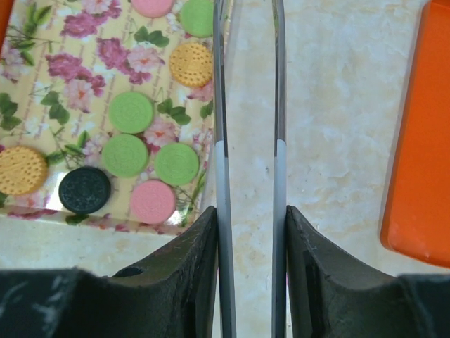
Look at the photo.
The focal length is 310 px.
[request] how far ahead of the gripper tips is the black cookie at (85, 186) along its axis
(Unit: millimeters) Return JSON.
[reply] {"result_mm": 98}
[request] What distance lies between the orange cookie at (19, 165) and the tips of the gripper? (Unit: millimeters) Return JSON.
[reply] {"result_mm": 271}
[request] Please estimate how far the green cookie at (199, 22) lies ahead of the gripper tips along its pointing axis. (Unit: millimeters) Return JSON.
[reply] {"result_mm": 258}
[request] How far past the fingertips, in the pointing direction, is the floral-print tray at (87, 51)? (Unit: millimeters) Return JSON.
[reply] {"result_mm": 222}
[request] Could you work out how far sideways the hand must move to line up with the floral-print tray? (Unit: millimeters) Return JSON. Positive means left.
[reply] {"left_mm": 180}
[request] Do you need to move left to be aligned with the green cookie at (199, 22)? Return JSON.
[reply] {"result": true}
